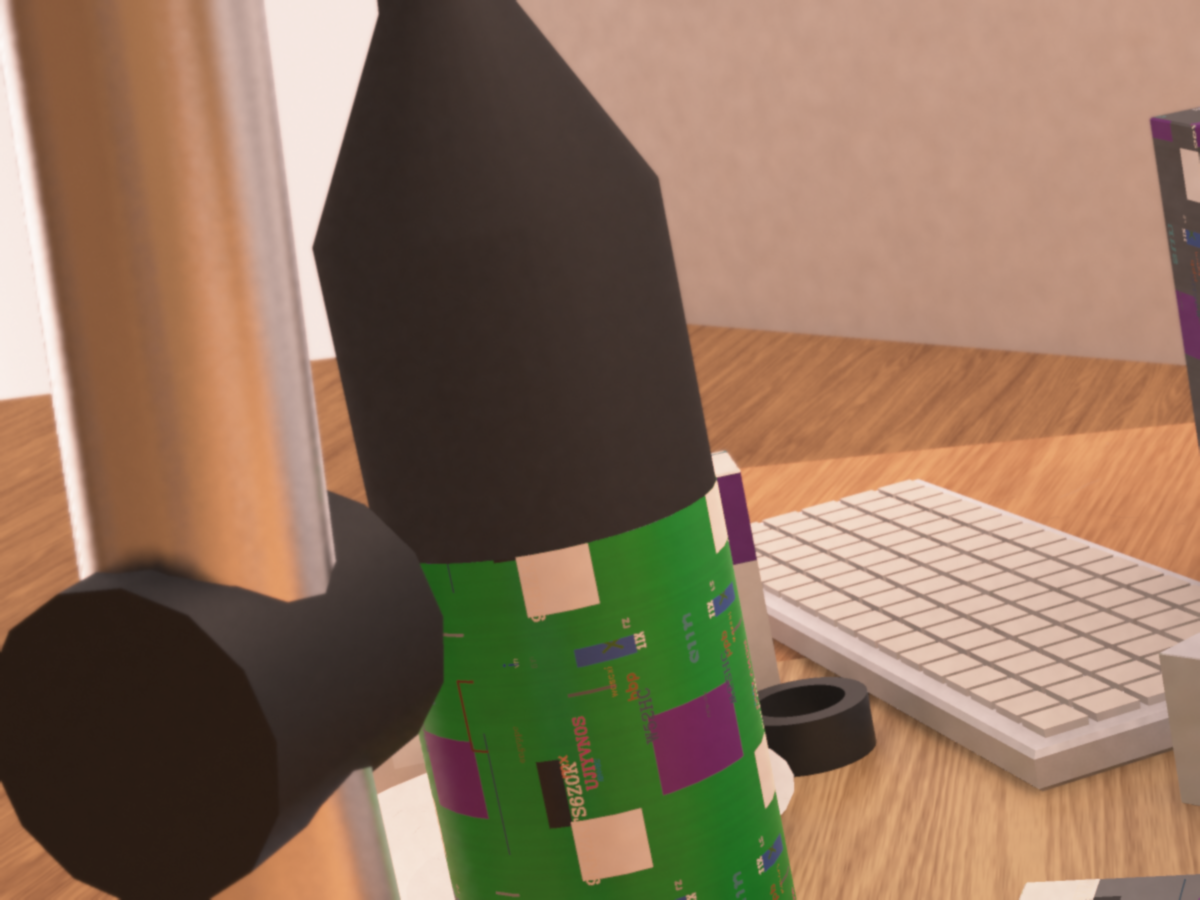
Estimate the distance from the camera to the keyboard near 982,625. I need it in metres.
0.966 m

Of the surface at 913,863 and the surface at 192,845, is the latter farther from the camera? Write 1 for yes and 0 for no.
0

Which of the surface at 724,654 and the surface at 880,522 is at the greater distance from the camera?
the surface at 880,522

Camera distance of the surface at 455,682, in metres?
0.643 m

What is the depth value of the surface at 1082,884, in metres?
0.699 m

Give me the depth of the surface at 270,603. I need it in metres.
0.438 m

